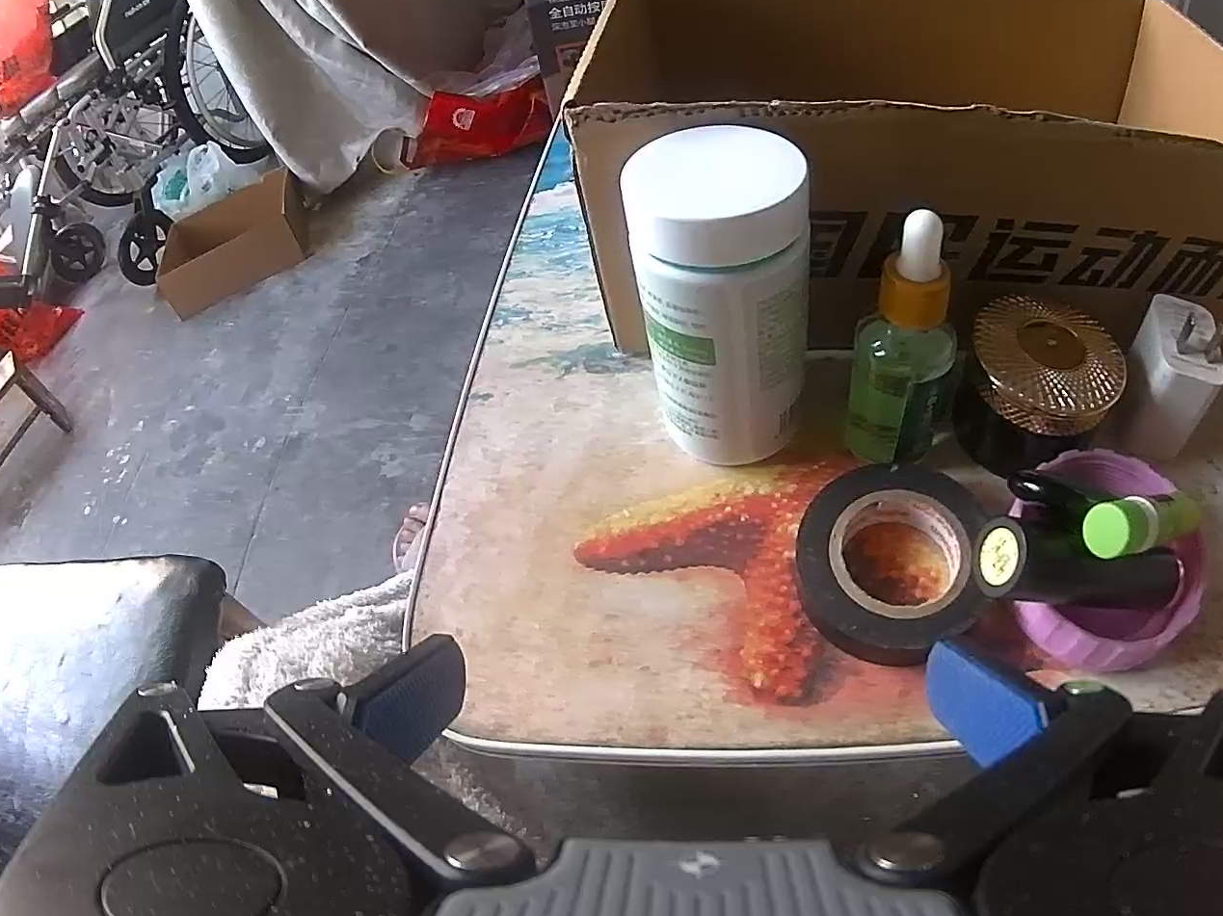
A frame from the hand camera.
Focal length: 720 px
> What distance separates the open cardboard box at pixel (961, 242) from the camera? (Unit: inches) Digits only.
9.3
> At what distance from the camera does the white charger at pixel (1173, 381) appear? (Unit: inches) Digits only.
8.5
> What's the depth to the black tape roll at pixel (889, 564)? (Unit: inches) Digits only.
9.2
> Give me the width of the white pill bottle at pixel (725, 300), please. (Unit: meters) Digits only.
0.051
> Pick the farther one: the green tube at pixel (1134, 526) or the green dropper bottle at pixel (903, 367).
green dropper bottle
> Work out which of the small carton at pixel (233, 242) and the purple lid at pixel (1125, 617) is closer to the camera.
purple lid
